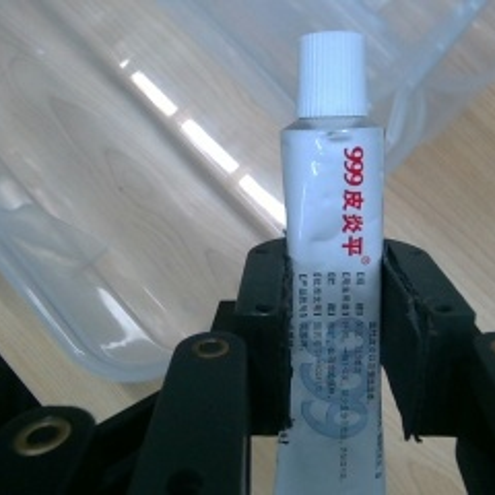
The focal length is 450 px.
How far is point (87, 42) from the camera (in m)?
0.312
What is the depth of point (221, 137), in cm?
29.9
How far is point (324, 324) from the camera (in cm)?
9.6
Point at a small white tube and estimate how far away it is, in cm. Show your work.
Location: (331, 458)
Edge pixels: (291, 262), (380, 262)
Size in the image = 380 - 291 = 89 px
Physical size ~ 1.9 cm
Distance from the camera = focal length * physical size / size in the image = 450 * 1.9 / 89 = 9.6 cm
